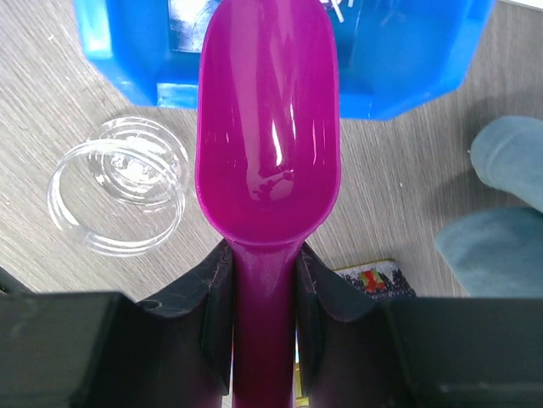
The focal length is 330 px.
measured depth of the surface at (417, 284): 15.2 inches
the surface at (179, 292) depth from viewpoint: 3.2 inches
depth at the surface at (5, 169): 10.0 inches
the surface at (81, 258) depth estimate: 12.3 inches
